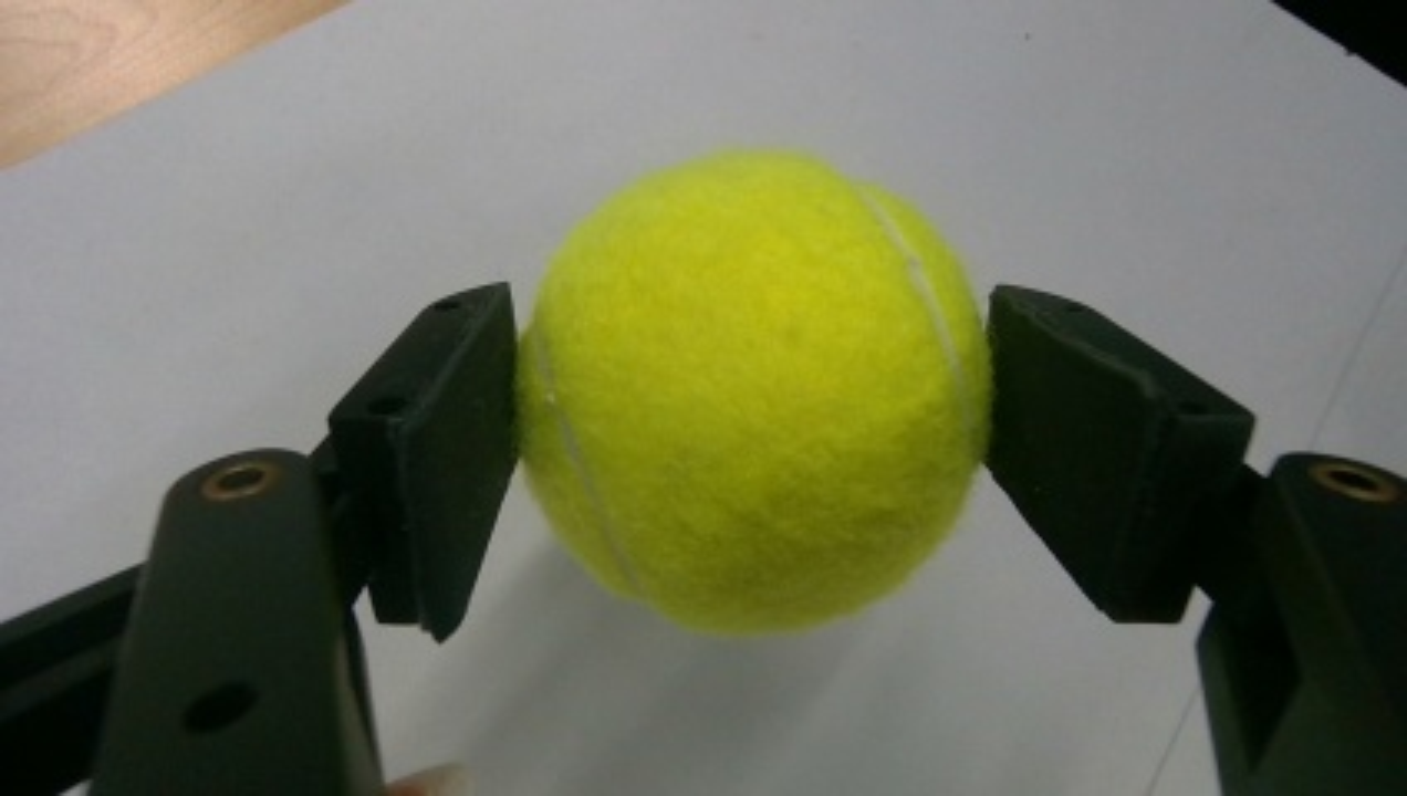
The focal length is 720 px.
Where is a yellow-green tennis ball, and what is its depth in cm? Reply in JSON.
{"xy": [754, 373], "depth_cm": 6.8}
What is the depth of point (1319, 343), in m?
0.228
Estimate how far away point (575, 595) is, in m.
0.159
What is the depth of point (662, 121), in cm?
22.0
